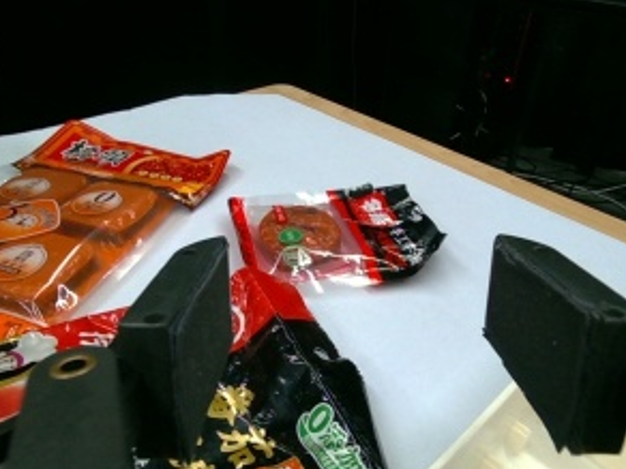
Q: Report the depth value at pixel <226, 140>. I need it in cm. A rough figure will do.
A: About 52 cm.
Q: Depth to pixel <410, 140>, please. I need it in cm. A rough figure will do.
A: Roughly 56 cm from the viewpoint.
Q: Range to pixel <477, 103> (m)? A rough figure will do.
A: It's about 1.83 m away.
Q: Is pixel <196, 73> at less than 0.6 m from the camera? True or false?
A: false
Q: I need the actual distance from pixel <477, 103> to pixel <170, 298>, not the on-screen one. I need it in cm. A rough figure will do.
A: My estimate is 195 cm.
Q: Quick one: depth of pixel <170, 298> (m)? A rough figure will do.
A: Depth: 0.08 m.
